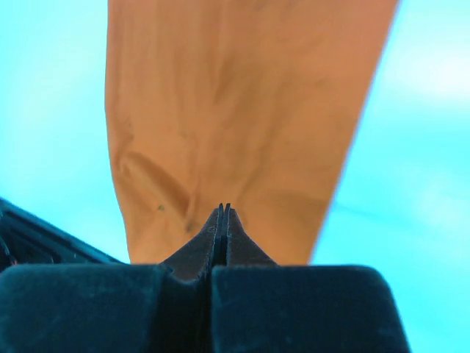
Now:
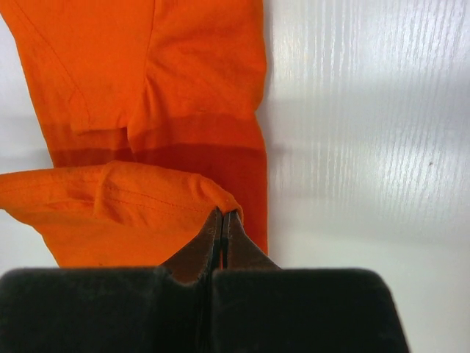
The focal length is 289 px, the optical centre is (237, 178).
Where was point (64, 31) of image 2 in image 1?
out of view
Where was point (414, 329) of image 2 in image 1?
out of view
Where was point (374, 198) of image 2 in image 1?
out of view
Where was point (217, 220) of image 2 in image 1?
on the gripper
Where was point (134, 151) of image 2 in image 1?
out of view
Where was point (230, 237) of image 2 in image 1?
on the gripper
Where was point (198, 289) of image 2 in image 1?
on the gripper
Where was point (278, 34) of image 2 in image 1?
out of view
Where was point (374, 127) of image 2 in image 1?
out of view
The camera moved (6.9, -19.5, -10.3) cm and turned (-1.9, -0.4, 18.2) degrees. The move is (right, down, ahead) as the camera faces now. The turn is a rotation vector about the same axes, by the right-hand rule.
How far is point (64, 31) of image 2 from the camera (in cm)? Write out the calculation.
Same point in image 1: out of view, so can't triangulate
Depth ≈ 20.1 cm
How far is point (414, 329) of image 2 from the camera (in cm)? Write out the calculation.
Same point in image 1: out of view, so can't triangulate
Depth ≈ 22.4 cm
